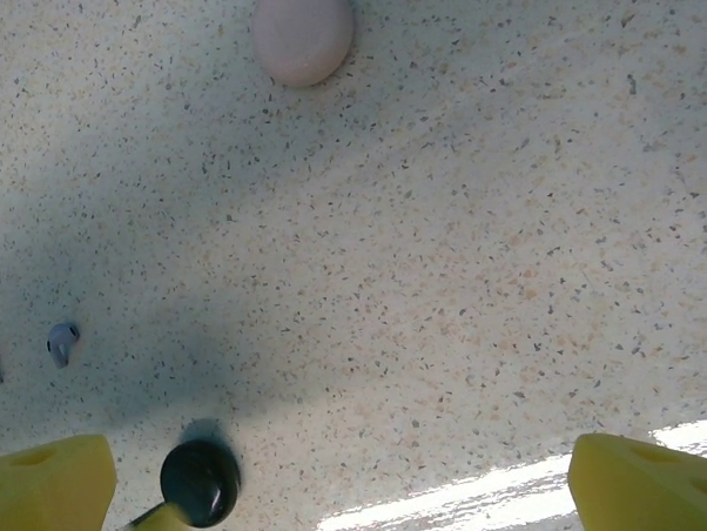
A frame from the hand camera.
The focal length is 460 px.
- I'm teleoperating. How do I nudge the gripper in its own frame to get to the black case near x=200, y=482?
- left by 3.0 inches, down by 5.4 inches, forward by 4.4 inches
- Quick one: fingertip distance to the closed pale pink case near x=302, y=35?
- around 7.2 inches
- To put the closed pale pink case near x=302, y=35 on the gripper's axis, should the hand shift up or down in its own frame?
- up
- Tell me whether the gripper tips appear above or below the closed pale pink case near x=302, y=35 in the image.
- below
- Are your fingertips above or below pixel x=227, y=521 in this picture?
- above
